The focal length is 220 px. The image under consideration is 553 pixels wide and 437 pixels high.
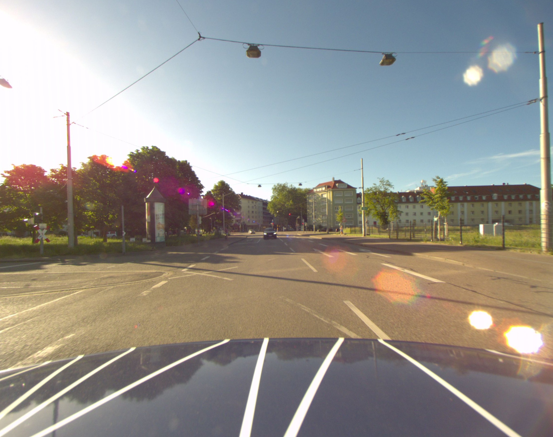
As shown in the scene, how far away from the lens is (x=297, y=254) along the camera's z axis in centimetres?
1301

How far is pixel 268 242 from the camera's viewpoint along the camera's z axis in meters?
26.0

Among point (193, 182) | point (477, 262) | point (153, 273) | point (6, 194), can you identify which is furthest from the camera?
point (193, 182)

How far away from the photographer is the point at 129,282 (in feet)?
22.9

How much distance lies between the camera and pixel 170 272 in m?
8.37

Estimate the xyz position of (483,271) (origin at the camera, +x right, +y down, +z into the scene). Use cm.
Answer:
(736, 191, 822)

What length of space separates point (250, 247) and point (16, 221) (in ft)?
89.7

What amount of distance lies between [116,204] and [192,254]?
2168cm

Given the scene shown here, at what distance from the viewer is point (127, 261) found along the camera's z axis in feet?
41.4

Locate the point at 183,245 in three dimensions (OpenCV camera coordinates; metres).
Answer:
(-9.49, 2.76, 22.04)

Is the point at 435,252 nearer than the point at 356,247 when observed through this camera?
Yes

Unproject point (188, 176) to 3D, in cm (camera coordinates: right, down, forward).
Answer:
(-1398, -660, 3459)

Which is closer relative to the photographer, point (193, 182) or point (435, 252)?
point (435, 252)

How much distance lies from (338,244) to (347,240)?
5.20 meters

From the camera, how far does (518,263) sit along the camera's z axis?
9155 mm

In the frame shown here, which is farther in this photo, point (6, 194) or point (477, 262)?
point (6, 194)

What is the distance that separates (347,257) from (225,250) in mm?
9760

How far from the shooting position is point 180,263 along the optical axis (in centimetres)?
1084

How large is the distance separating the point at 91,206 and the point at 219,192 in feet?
129

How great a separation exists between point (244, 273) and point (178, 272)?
2.71 metres

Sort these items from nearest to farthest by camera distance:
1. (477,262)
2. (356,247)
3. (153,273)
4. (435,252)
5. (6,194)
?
(153,273) → (477,262) → (435,252) → (356,247) → (6,194)

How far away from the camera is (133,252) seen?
1635 cm

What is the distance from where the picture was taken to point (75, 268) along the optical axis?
33.5 ft
